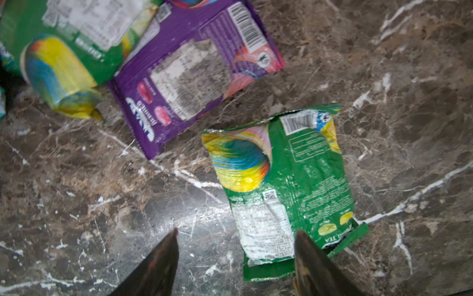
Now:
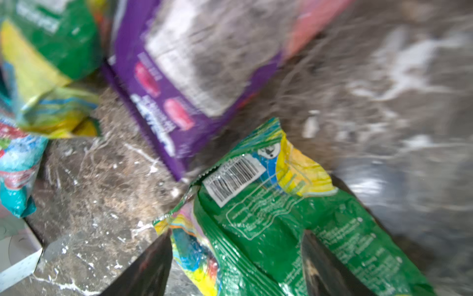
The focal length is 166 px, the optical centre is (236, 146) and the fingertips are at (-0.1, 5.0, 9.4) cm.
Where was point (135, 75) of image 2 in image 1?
[137, 88]
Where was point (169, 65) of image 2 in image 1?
[164, 89]
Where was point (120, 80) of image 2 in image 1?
[118, 87]
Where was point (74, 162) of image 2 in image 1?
[29, 142]
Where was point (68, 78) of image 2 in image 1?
[96, 83]
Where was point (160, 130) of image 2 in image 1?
[146, 123]
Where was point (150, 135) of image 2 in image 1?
[133, 125]
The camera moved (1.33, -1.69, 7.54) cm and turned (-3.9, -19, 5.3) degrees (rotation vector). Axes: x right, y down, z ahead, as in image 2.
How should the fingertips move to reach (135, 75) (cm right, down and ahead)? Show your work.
In image 1: (137, 88)
Lens distortion: small
Without the rotation = (137, 88) rotated by (3.9, 19, -5.3) degrees = (195, 89)
Shift in x = 195 - 135 = 60 px
Pixels from centre = 195 - 236 = -41 px
Depth = (focal length × move right - pixels from centre × move ahead) / shift = (166 × 1.33 - (-41) × 7.54) / 60 = (220.78 - (-309.14)) / 60 = 529.92 / 60 = 8.8 cm
Right of the camera ≈ -5.4 cm
Down from the camera ≈ -3.5 cm
Offset = (right, down, depth) - fingertips = (-5.4, -3.5, 8.8) - (-0.1, 5.0, 9.4) = (-5.3, -8.5, -0.6) cm
Between the fingers? no
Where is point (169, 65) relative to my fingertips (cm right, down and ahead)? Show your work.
In image 1: (164, 89)
Lens distortion: small
Without the rotation = (164, 89) rotated by (3.9, 19, -5.3) degrees = (217, 86)
Shift in x = 217 - 169 = 48 px
Pixels from centre = 217 - 236 = -19 px
Depth = (focal length × move right - pixels from centre × move ahead) / shift = (166 × 1.33 - (-19) × 7.54) / 48 = (220.78 - (-143.26)) / 48 = 364.04 / 48 = 7.6 cm
Right of the camera ≈ -3.1 cm
Down from the camera ≈ -3.5 cm
Offset = (right, down, depth) - fingertips = (-3.1, -3.5, 7.6) - (-0.1, 5.0, 9.4) = (-3.0, -8.5, -1.8) cm
Between the fingers? no
